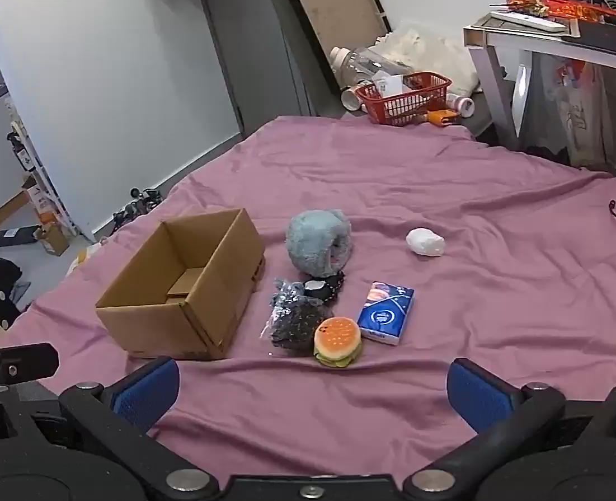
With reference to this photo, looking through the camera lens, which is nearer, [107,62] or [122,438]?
[122,438]

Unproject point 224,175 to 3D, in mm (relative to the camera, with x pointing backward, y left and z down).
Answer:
(-847, 174, -156)

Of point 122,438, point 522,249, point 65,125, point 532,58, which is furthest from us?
point 65,125

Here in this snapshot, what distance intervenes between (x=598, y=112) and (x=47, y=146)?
182.6 centimetres

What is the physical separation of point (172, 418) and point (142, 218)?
497 millimetres

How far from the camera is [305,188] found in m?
0.733

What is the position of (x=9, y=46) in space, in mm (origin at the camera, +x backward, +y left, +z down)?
(-1094, 1092, -753)

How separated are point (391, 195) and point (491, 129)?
422mm

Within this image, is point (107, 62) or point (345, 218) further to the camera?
point (107, 62)

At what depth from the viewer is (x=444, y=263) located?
1.670ft

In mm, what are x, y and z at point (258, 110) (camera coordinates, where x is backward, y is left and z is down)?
(-1891, 236, -662)

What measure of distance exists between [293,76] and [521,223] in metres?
1.318

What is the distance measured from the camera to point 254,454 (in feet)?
1.235

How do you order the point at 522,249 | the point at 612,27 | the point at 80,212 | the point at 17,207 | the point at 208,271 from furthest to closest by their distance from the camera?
the point at 17,207, the point at 80,212, the point at 612,27, the point at 522,249, the point at 208,271

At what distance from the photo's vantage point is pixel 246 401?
0.424 metres

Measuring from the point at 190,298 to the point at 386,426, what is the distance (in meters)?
0.238

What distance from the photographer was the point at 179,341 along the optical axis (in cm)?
45.2

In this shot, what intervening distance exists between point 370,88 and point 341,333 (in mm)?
711

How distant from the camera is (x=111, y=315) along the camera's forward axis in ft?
1.496

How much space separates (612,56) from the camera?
1.584 ft

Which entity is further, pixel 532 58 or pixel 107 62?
pixel 107 62

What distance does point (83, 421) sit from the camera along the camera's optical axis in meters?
0.069

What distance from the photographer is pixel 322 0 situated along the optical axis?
1.028 metres
